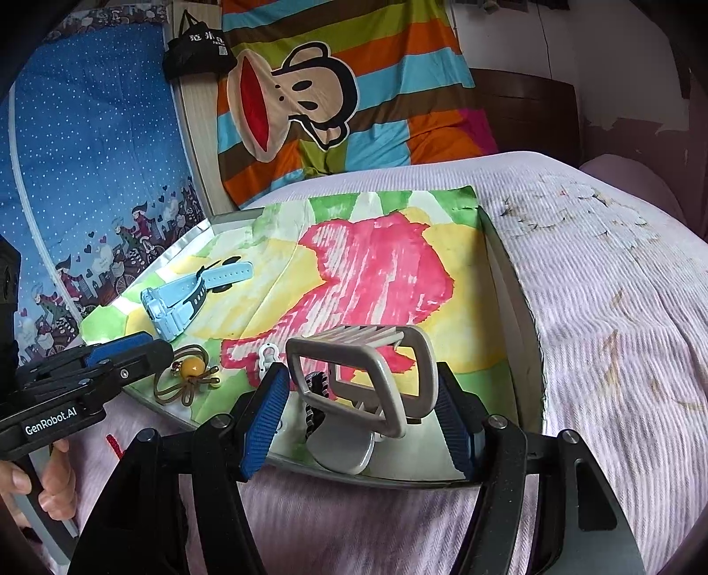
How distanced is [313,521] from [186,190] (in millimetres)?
1263

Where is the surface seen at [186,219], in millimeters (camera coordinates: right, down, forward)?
(-726, -338, 972)

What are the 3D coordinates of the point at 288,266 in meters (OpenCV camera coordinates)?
(-0.064, -0.030, 0.255)

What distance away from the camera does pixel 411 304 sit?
191 mm

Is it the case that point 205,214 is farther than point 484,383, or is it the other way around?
point 205,214

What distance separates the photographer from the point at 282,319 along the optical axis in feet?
0.65

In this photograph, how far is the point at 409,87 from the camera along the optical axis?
0.96m

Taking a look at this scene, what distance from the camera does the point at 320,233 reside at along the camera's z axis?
27.7 centimetres

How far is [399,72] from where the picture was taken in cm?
94.4

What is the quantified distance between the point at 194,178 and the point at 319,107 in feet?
2.29

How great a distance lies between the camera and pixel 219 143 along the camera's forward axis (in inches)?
43.34

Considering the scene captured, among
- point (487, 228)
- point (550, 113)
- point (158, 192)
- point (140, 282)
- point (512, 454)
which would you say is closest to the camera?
point (512, 454)

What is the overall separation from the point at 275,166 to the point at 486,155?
921mm

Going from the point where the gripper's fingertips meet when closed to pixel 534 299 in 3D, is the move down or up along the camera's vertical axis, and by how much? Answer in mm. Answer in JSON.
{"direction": "up", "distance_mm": 35}

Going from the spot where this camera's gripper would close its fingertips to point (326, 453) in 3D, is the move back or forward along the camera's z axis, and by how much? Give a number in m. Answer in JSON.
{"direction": "back", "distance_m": 0.030}

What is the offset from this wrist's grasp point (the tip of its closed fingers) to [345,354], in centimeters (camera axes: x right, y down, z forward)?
(-0.5, -1.8, -4.0)

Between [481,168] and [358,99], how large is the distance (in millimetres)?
1108

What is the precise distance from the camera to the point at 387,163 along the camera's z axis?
39.28 inches

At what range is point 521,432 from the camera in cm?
6.4

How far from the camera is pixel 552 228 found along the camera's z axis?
0.665 feet

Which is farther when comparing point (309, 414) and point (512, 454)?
point (309, 414)

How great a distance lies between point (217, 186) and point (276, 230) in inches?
46.51

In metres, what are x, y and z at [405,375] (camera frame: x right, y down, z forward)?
(0.028, 0.044, 0.148)

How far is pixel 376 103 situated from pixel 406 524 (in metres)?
1.40

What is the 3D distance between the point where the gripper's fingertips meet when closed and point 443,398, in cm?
4.8

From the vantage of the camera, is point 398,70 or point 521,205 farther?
point 398,70

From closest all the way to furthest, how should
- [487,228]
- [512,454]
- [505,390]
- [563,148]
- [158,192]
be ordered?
[512,454]
[505,390]
[487,228]
[158,192]
[563,148]
